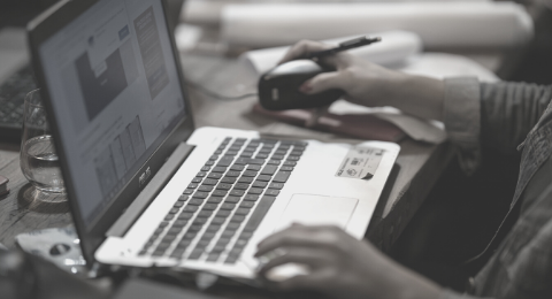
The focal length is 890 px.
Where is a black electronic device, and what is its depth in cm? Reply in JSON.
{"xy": [290, 84], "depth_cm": 120.7}
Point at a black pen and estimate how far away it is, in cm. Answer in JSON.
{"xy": [343, 47], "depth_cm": 122.1}
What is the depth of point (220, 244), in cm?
93.5
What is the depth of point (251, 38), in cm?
150.6
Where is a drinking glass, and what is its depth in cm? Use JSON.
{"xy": [39, 147], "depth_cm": 105.5}
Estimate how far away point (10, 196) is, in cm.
107.0
